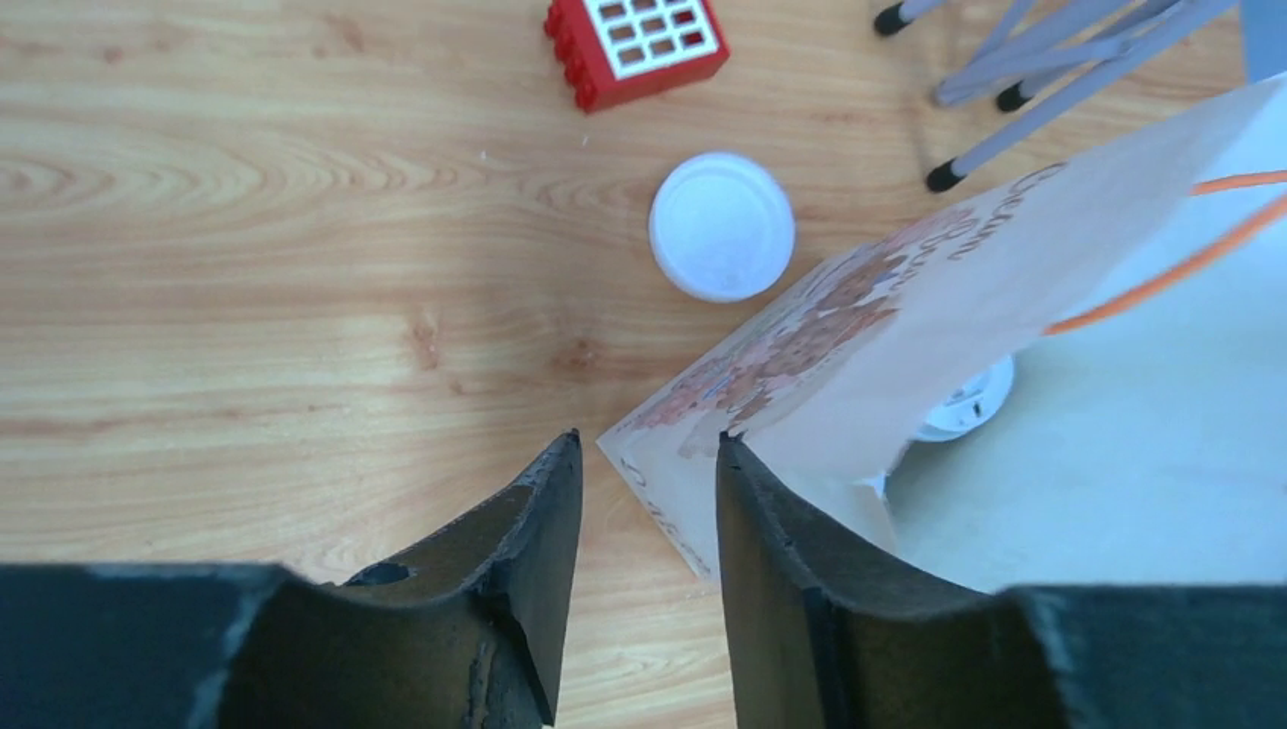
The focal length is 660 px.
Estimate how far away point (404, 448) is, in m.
0.37
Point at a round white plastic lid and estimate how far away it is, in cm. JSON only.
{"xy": [985, 395], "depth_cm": 34.5}
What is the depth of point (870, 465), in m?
0.16
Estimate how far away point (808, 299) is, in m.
0.37
